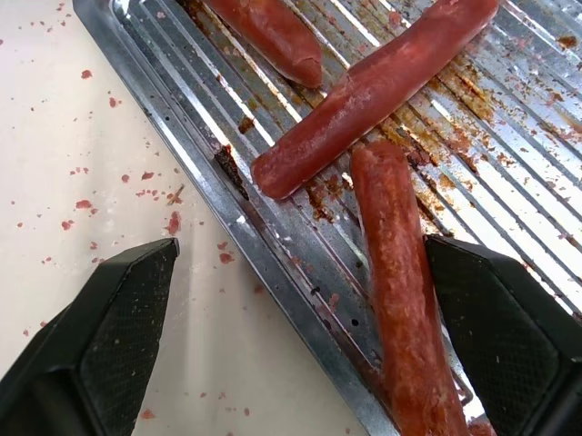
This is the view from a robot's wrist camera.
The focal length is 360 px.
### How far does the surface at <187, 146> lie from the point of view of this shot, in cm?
around 12.5 cm

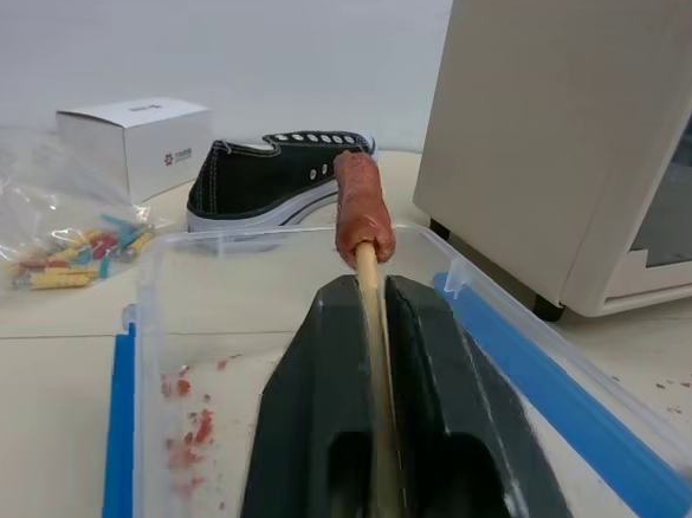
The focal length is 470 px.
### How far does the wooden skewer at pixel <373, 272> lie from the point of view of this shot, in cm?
around 10.4 cm

